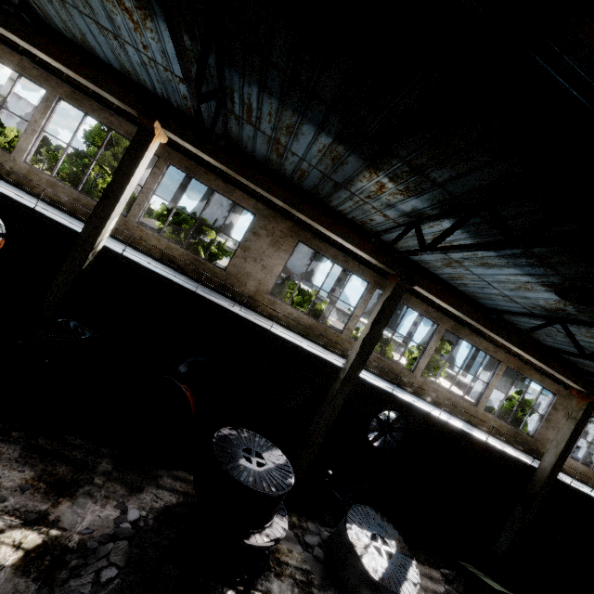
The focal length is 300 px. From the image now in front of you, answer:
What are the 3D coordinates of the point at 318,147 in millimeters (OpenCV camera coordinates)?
(633, -4349, 8617)

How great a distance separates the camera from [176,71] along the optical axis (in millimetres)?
8688

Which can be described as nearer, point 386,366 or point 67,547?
point 67,547

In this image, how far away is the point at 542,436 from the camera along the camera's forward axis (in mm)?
15805

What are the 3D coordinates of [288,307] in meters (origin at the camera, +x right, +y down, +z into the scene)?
(-0.37, 0.45, 12.61)

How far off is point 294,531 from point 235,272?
870 cm

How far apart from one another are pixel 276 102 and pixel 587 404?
16.2 m

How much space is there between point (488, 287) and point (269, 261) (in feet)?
29.2

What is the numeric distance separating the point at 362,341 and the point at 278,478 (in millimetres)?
5153

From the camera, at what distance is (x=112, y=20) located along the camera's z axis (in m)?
7.97

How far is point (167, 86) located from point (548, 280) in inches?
539

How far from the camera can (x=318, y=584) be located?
6727 millimetres

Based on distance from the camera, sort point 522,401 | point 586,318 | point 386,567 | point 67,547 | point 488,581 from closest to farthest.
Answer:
point 67,547, point 386,567, point 488,581, point 586,318, point 522,401

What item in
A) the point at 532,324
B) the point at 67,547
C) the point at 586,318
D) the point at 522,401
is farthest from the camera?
the point at 522,401

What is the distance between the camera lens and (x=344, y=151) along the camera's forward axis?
8.16 m

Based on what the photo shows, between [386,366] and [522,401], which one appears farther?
[522,401]

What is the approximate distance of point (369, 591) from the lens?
655cm

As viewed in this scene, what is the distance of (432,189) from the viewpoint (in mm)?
7727

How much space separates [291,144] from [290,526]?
11.0 m

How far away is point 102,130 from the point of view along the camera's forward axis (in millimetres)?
25359

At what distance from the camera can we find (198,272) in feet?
38.7

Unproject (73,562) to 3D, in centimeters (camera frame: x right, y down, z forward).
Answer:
(-358, 426, 476)

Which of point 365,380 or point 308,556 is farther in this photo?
point 365,380
